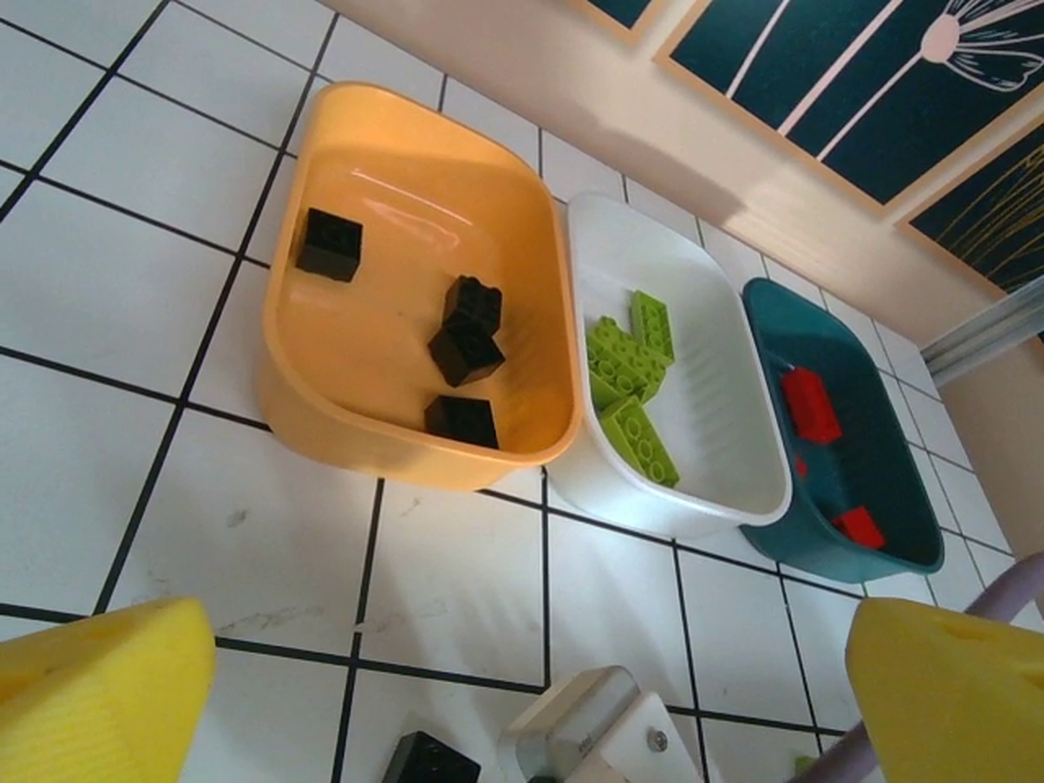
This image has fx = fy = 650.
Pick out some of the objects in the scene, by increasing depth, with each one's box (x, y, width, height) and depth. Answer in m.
black toy block: [426, 395, 73, 54]; 0.344 m
orange plastic bin: [256, 83, 325, 406]; 0.347 m
black toy block: [297, 209, 67, 73]; 0.361 m
black toy block: [429, 321, 75, 66]; 0.375 m
black toy block: [444, 276, 58, 60]; 0.396 m
green toy block: [599, 396, 81, 92]; 0.396 m
green toy block: [586, 333, 60, 76]; 0.438 m
green toy block: [587, 316, 79, 87]; 0.450 m
white plastic bin: [548, 194, 243, 344]; 0.478 m
red toy block: [832, 506, 54, 44]; 0.482 m
green toy block: [631, 290, 44, 75]; 0.512 m
teal plastic bin: [742, 279, 201, 305]; 0.537 m
red toy block: [781, 367, 61, 78]; 0.567 m
framed floral picture: [657, 0, 387, 204]; 0.595 m
framed floral picture: [910, 124, 134, 170]; 0.708 m

